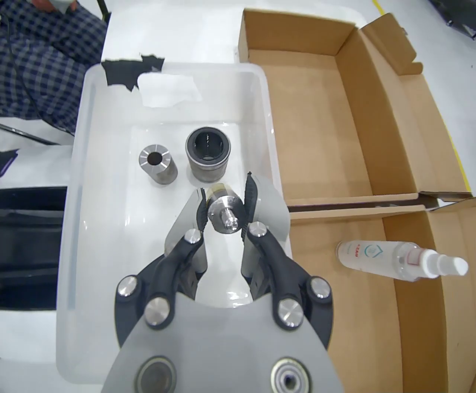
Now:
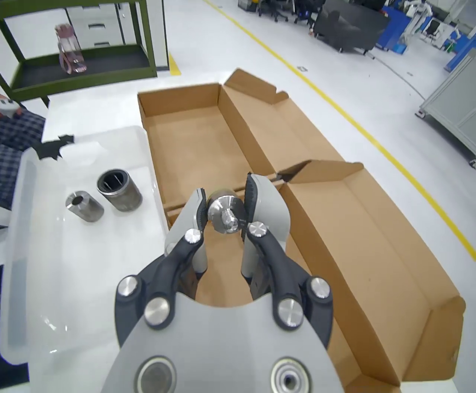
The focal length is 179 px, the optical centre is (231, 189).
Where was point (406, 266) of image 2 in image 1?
out of view
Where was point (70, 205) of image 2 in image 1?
[145, 163]
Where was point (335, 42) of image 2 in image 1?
[447, 11]
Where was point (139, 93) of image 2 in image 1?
[246, 10]
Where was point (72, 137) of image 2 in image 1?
[160, 61]
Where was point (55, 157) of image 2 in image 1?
[130, 87]
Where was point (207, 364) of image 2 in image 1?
on the gripper
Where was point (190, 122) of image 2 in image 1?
[296, 73]
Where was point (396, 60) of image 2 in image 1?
out of view
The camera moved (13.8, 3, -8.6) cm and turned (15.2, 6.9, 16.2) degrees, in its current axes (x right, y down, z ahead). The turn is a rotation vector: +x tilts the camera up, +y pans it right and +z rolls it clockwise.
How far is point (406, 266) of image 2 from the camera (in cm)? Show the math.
Same point in image 1: out of view, so can't triangulate
Depth by eye: about 33.2 cm
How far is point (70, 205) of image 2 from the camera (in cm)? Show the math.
Same point in image 1: (145, 163)
Lens distortion: too large to triangulate
Depth by eye: about 27.9 cm
